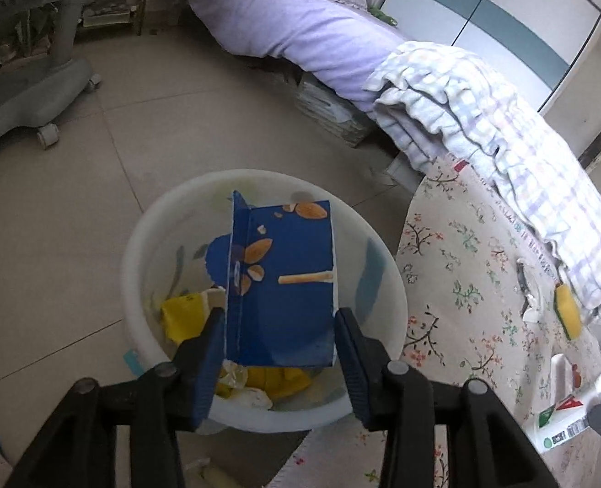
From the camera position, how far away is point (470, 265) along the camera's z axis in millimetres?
244

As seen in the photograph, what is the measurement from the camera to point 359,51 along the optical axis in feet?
1.720

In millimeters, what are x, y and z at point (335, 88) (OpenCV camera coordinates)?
(89, -373, 604)

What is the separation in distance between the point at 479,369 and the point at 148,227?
26.3cm

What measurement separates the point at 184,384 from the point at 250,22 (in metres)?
0.964

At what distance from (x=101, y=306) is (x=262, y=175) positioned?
13.97 inches

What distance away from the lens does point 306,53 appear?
605 millimetres

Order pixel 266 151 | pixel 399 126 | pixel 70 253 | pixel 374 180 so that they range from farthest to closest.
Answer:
1. pixel 374 180
2. pixel 266 151
3. pixel 399 126
4. pixel 70 253

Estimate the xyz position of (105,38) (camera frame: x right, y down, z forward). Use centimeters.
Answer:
(-92.3, -101.2, 83.6)

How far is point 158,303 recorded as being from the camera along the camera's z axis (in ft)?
0.665

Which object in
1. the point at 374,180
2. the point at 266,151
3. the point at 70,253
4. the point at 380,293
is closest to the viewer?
the point at 380,293

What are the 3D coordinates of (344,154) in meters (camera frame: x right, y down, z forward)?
(0.143, -0.285, 0.861)

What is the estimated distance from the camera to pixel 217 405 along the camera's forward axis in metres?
0.109

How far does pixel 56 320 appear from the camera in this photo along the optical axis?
1.018ft

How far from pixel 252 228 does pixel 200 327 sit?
113mm

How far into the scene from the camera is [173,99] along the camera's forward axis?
0.709 meters

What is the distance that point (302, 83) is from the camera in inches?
32.65

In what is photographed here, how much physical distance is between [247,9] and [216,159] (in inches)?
21.94

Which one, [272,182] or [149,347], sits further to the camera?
[272,182]

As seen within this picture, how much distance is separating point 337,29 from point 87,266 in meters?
0.746

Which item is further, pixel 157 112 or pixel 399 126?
pixel 157 112

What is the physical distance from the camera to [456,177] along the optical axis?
0.306m

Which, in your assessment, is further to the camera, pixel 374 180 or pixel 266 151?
pixel 374 180
